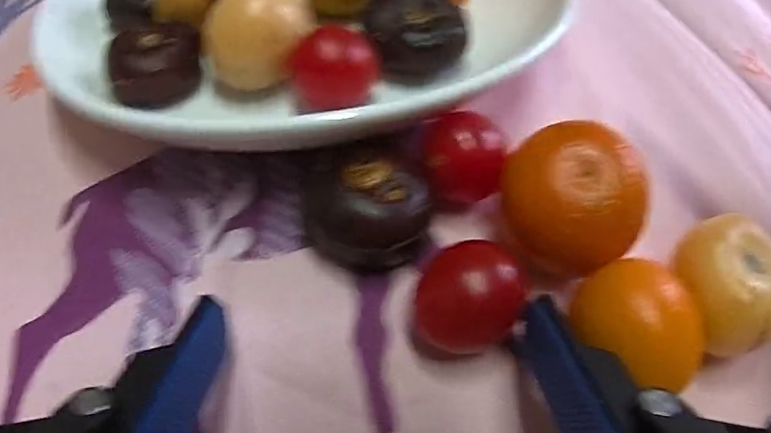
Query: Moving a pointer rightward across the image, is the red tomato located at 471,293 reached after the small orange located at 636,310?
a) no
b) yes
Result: a
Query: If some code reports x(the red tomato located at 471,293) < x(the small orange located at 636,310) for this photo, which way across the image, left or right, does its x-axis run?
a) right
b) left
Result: a
